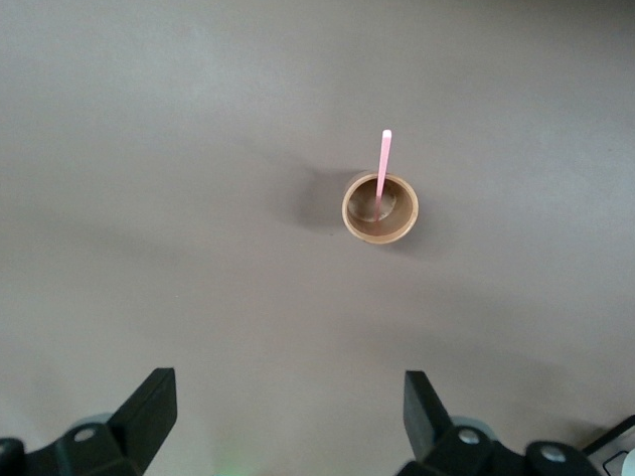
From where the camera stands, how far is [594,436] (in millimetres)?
607

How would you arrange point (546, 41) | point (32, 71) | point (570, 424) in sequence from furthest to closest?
point (570, 424), point (32, 71), point (546, 41)

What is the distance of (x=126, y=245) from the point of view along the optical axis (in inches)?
23.28

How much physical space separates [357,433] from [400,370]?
131mm

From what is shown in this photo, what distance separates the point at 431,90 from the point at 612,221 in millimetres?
315

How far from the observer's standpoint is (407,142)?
0.535 metres

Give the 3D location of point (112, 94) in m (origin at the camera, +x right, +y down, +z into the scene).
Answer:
(-0.290, -0.203, 0.547)

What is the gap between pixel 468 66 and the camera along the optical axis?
510 millimetres

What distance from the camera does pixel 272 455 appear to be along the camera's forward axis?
2.140 ft

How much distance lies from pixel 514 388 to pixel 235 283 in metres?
0.462

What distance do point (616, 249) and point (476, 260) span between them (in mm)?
196

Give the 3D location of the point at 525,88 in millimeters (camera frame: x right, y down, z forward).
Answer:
(276, -199, 511)

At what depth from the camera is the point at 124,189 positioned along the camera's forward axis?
1.883 feet

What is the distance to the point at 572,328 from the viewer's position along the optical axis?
1.883ft

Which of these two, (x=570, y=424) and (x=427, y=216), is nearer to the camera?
(x=427, y=216)

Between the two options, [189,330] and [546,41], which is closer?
[546,41]

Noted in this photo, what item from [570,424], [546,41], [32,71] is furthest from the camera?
[570,424]

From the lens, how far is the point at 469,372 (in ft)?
1.965

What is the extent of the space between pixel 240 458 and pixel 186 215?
1.379ft

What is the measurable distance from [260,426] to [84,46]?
2.064ft

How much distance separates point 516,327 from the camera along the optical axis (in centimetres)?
57.9

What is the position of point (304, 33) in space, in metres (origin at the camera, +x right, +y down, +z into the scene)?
(-0.017, -0.272, 0.515)

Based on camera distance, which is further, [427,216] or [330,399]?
[330,399]
